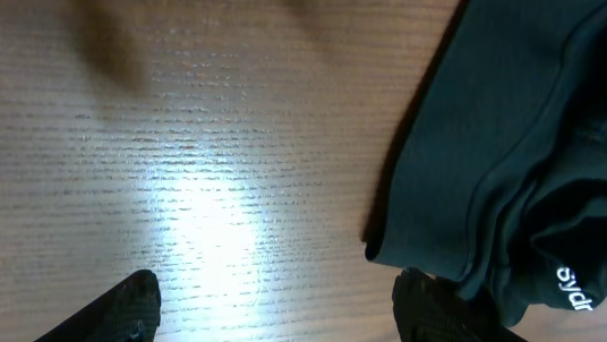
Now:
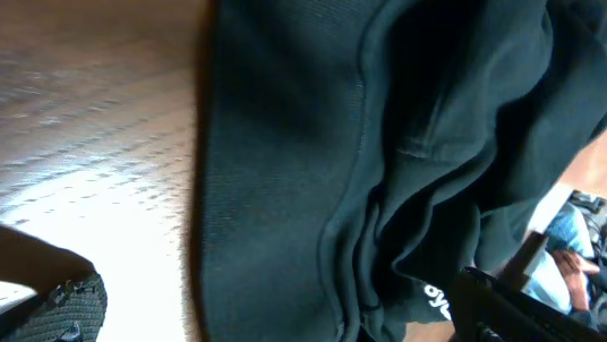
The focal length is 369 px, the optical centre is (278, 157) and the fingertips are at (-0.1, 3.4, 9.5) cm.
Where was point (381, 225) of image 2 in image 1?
[533, 201]
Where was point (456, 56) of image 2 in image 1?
out of view
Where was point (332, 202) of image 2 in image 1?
[504, 149]
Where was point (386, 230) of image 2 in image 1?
[536, 209]
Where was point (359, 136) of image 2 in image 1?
[544, 104]
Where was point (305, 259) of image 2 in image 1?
[461, 194]
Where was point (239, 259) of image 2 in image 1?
[425, 158]
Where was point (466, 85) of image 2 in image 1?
out of view
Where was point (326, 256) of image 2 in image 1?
[478, 202]
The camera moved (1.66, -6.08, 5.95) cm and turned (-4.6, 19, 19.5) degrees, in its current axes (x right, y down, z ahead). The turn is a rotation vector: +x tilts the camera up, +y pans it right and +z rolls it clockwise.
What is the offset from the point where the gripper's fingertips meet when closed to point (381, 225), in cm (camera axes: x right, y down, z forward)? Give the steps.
Same point in image 1: (533, 201)
Lens distortion: small
Corrected for the turn = (533, 201) rotated by (4.6, -19, -19.5) degrees = (379, 111)
Parallax in y = 111 − 225 = -114 px
Pixels from centre = 111 − 157 = -46 px
Depth = (focal length × move down − pixels from centre × move ahead) ÷ parallax = (369 × (-6.08) − (-46) × 5.95) ÷ (-114) = (-2243.52 − (-273.7)) ÷ (-114) = -1969.82 ÷ (-114) = 17.3 cm
Right of the camera = (x − centre x) × depth ÷ focal length = (381 − 278) × 17.3 ÷ 369 = 4.8 cm
Down from the camera = (y − centre y) × depth ÷ focal length = (225 − 157) × 17.3 ÷ 369 = 3.2 cm
Offset = (right, down, depth) − fingertips = (4.8, 3.2, 17.3) − (-0.1, 3.4, 9.5) = (4.9, -0.2, 7.8) cm
Between the fingers? no
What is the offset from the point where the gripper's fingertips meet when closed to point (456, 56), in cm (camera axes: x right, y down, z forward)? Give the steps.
Same point in image 1: out of view, so can't triangulate
Depth by eye ≈ 13.0 cm
Right of the camera = (x − centre x) × depth ÷ focal length = (456 − 278) × 13.0 ÷ 369 = 6.3 cm
Down from the camera = (y − centre y) × depth ÷ focal length = (56 − 157) × 13.0 ÷ 369 = -3.6 cm
Offset = (right, down, depth) − fingertips = (6.3, -3.6, 13.0) − (-0.1, 3.4, 9.5) = (6.4, -7.0, 3.5) cm
Between the fingers? no
